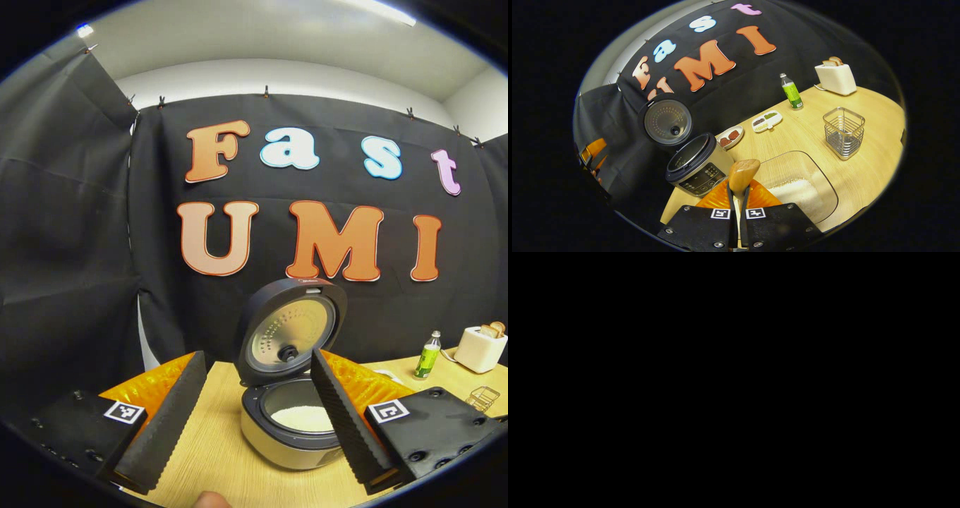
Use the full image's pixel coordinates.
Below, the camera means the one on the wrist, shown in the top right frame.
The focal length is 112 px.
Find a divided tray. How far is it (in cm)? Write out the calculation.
Location: (766, 120)
Edges: (752, 129), (781, 113)
Span in pixels = √((781 - 752)² + (129 - 113)²) = 33 px
Real span ≈ 16.6 cm
Distance = focal length · real span / span in pixels = 112 · 16.6 / 33 = 56.3 cm
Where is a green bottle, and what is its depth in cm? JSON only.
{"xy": [791, 92], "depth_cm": 44.2}
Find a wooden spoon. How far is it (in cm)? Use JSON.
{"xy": [741, 174], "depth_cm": 10.0}
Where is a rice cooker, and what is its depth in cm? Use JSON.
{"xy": [701, 168], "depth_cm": 25.4}
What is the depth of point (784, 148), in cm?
33.9
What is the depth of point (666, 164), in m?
0.83
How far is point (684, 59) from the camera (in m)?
0.56
